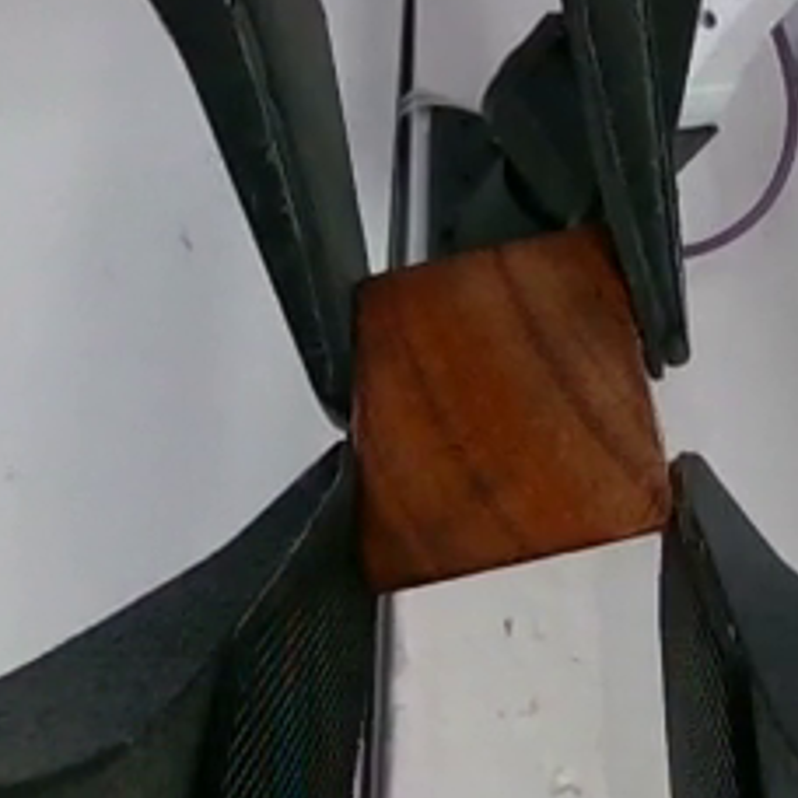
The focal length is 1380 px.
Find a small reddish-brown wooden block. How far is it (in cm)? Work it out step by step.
Location: (509, 432)
Edges: (354, 439), (645, 374)
Size in pixels = sqrt((645 - 354)**2 + (439 - 374)**2) = 298 px
Actual size ~ 3.0 cm
Depth = focal length * actual size / size in pixels = 1380 * 3.0 / 298 = 13.9 cm
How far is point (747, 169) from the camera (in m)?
0.845
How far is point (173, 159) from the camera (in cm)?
61.2
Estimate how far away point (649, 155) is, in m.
0.144
